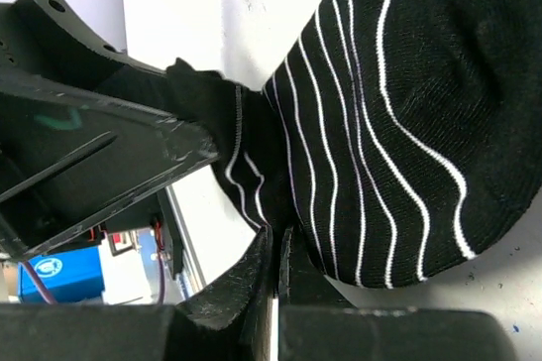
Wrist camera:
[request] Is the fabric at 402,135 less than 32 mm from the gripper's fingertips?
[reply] nope
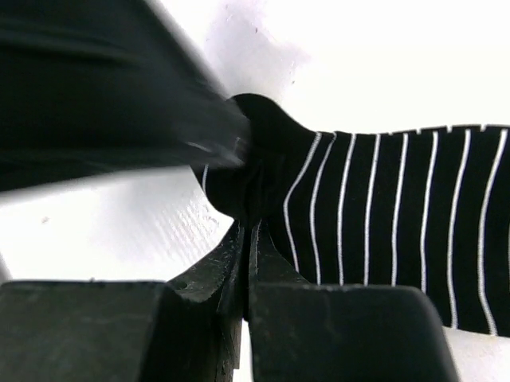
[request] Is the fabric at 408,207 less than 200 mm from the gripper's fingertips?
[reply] yep
